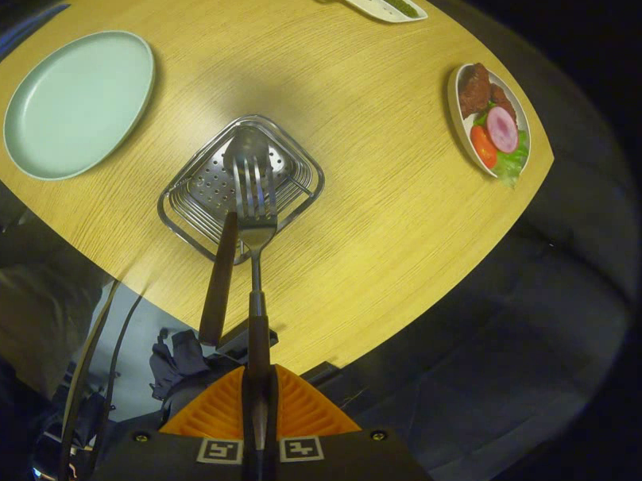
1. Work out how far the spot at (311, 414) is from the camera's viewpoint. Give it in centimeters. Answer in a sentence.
From the viewpoint of this photo, the spot at (311, 414) is 8.2 centimeters away.
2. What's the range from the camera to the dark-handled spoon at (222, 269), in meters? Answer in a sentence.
The range from the camera to the dark-handled spoon at (222, 269) is 0.157 meters.
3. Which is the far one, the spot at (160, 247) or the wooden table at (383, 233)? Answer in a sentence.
In terms of distance to the camera, between the spot at (160, 247) and the wooden table at (383, 233) the larger belongs to the wooden table at (383, 233).
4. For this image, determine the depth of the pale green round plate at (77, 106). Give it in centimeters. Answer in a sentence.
The estimated depth of the pale green round plate at (77, 106) from the camera is 14.8 centimeters.
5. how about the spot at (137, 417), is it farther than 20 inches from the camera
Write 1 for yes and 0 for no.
1
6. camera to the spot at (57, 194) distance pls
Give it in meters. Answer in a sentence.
From the lens, the spot at (57, 194) is about 0.181 meters away.
